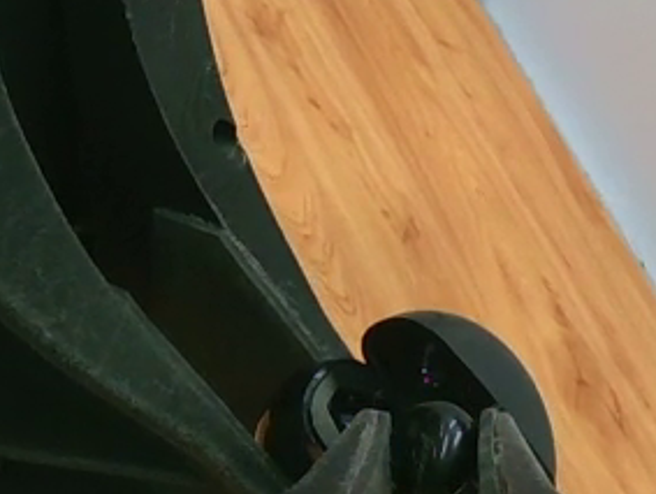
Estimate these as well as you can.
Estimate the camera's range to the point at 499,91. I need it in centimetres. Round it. Around 80 centimetres
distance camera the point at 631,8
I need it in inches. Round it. Around 31 inches
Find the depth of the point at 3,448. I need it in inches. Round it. Around 7 inches
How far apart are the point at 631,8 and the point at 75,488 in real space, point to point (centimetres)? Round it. Around 72 centimetres
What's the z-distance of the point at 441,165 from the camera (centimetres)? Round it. Around 68 centimetres
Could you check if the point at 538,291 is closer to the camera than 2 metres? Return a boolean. True
